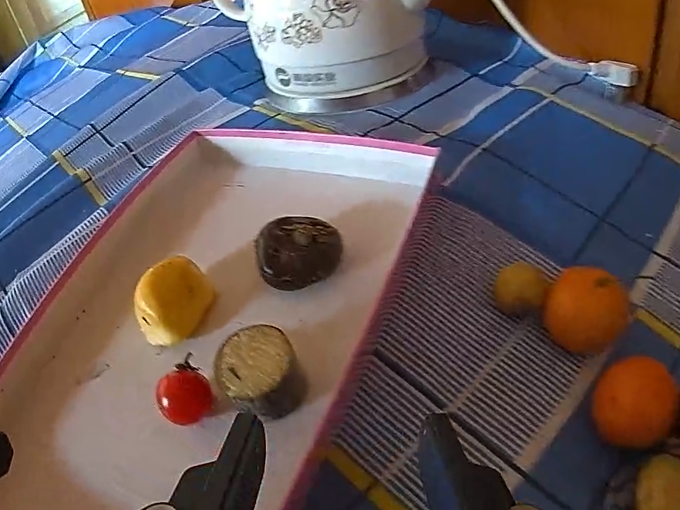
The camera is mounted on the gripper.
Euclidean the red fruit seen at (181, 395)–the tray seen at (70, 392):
9.1 centimetres
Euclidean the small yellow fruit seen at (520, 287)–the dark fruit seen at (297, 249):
11.0 centimetres
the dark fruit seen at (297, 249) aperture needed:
4.4 centimetres
